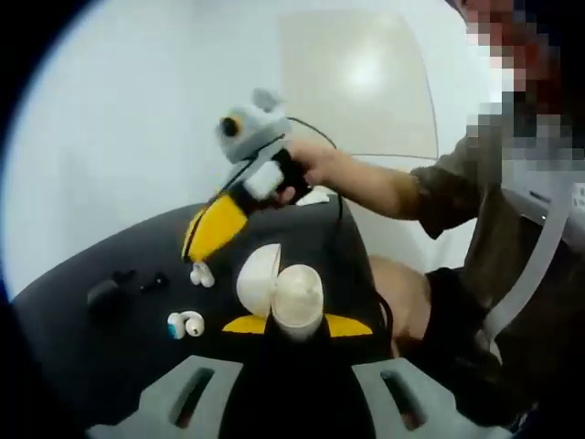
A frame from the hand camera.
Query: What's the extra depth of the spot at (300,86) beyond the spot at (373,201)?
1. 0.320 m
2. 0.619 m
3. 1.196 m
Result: 1. 0.320 m
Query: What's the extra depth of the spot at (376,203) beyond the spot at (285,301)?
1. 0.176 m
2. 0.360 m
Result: 1. 0.176 m
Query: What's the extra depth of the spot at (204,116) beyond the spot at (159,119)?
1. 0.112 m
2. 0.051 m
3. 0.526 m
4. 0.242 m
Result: 1. 0.112 m
